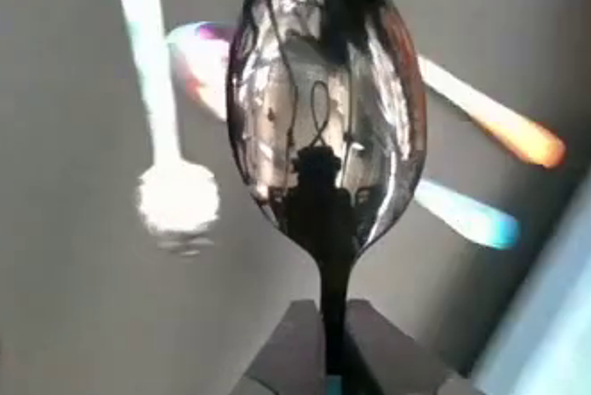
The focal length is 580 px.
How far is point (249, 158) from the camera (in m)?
0.095
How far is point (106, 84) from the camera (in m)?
0.313
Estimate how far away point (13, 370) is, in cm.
32.2
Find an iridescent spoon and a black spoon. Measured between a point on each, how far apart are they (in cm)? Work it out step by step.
Iridescent spoon: at (177, 197), depth ~ 31.3 cm
Black spoon: at (325, 79), depth ~ 8.9 cm
Gap in the image plane ~ 5.8 cm
Depth gap = 31.3 - 8.9 = 22.4 cm
Distance = sqrt(gap in the image plane**2 + depth gap**2) = sqrt(5.8**2 + 22.4**2) = 23.1 cm
